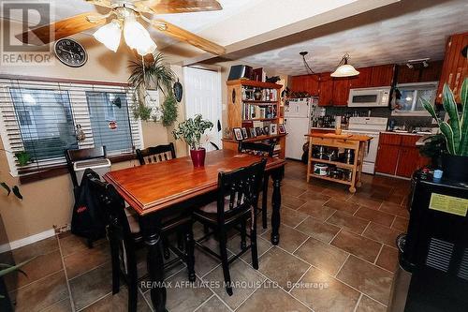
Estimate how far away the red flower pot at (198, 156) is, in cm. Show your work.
Edge pixels: (199, 147), (199, 166)
Physical span: about 18.1 cm
Span in the image = 166 - 147 = 19 px
Focal length: about 200 px
Depth = focal length * physical span / span in the image = 200 * 18.1 / 19 = 190.5 cm
